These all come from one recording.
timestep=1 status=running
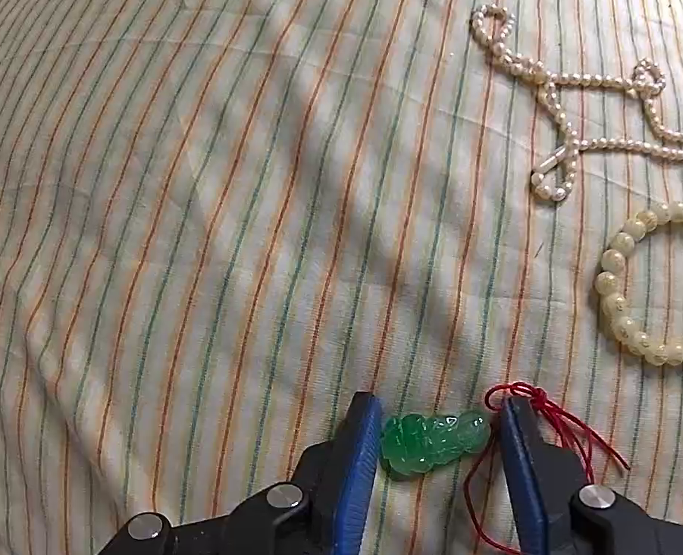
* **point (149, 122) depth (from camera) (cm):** 14.1
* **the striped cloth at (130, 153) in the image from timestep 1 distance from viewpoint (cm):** 13.9
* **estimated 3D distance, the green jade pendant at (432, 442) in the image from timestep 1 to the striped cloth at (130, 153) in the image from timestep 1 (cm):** 12.8
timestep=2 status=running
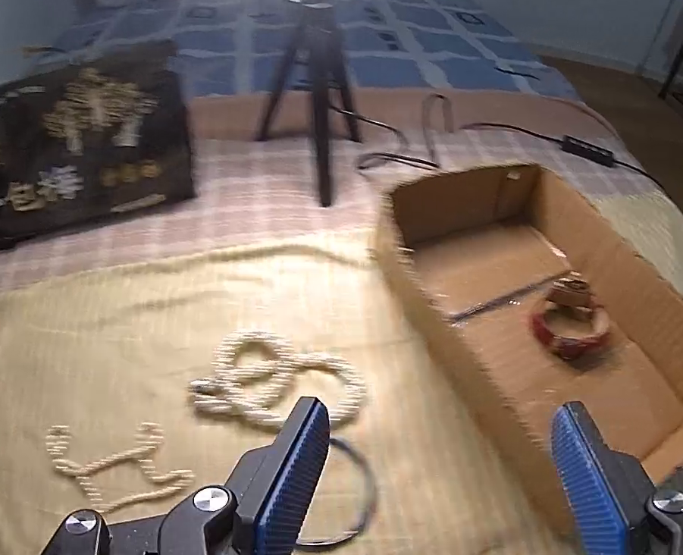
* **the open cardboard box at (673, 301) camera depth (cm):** 28.4
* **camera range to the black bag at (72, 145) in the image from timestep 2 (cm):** 33.9
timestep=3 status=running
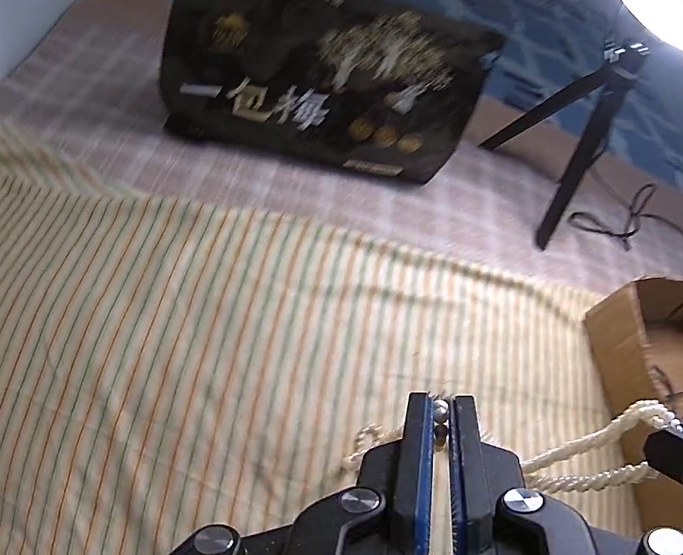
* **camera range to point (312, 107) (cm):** 33.2
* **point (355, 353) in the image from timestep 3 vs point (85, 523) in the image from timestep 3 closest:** point (85, 523) in the image from timestep 3
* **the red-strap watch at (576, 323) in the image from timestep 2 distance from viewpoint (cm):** 33.1
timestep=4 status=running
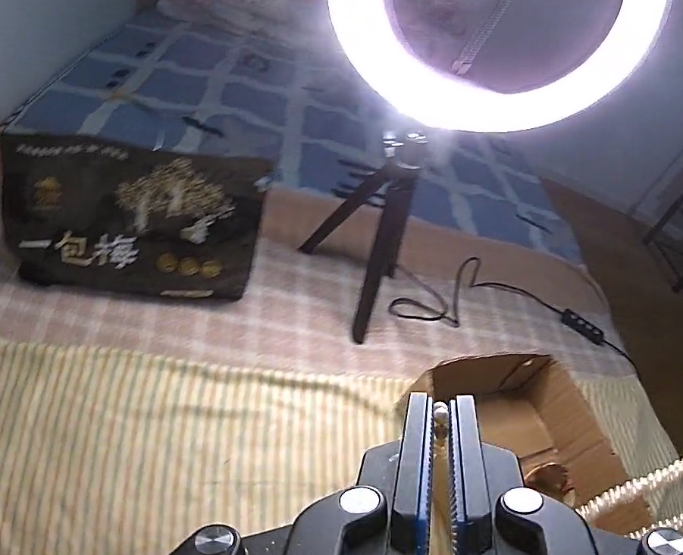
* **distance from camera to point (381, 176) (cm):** 42.3
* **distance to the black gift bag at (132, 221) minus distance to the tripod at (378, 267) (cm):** -8.2
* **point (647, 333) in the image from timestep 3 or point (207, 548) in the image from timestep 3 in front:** point (207, 548) in the image from timestep 3
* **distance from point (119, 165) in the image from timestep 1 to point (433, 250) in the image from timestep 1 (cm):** 10.4
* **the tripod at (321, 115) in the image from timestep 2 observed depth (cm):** 39.4
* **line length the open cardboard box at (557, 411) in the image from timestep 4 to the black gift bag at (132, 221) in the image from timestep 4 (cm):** 43.6
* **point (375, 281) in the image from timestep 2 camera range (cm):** 35.7
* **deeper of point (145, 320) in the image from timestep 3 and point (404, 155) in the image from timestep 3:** point (404, 155) in the image from timestep 3
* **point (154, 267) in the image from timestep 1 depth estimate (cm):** 13.0
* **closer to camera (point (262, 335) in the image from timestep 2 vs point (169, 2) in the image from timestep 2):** point (262, 335) in the image from timestep 2
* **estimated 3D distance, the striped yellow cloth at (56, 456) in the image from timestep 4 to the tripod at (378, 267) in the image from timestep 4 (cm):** 32.8
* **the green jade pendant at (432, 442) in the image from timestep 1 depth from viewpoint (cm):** 11.8
